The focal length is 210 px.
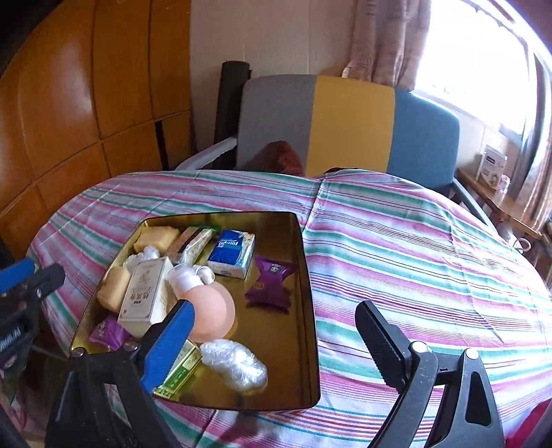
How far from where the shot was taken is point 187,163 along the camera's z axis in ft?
2.44

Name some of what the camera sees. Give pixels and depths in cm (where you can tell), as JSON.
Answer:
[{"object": "bright curtained window", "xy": [476, 52]}, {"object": "pink bottle", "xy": [212, 315], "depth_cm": 21.0}, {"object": "crammed gold tin", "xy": [282, 339], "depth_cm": 22.5}, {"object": "cream box", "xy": [147, 293], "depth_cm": 20.4}]

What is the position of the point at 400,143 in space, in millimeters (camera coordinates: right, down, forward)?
(566, -438, 759)

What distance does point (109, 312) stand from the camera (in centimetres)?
19.6

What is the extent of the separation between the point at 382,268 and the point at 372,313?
262 millimetres

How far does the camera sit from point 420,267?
12.50 inches

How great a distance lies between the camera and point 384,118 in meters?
0.74

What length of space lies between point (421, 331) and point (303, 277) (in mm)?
189

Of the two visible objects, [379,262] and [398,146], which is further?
[398,146]

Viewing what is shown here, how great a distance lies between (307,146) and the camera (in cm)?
91.3

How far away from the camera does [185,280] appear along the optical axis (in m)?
0.22

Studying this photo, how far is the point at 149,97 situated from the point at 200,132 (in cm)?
52.8

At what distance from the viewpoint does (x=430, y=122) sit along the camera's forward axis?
664 mm

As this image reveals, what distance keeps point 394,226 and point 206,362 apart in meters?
0.42

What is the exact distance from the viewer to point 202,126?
4.245ft

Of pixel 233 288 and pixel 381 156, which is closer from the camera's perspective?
pixel 233 288

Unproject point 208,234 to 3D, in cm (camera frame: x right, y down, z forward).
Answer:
(-10.6, -1.1, 33.1)

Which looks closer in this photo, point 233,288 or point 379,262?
point 233,288
